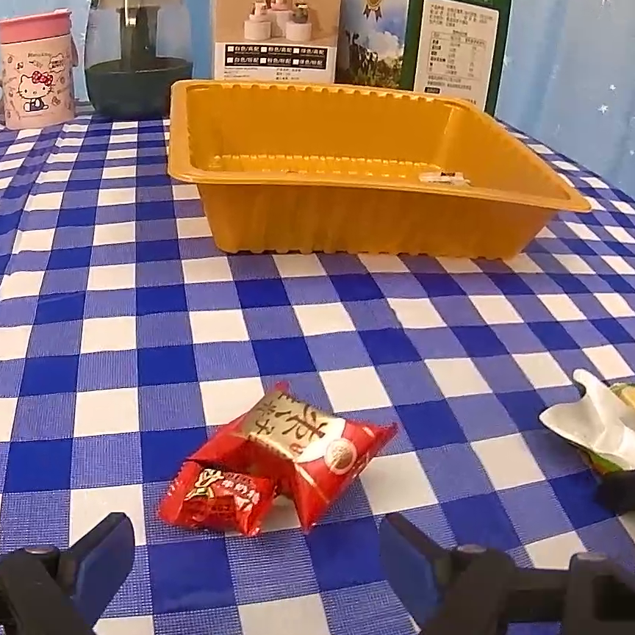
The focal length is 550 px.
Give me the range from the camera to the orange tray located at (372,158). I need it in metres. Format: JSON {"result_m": 0.457}
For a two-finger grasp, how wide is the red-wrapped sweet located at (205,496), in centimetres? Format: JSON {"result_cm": 2.0}
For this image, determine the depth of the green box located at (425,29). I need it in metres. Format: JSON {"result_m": 0.434}
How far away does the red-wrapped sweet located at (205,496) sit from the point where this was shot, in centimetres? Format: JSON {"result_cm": 18.5}
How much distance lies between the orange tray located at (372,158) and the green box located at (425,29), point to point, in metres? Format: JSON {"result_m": 0.158}
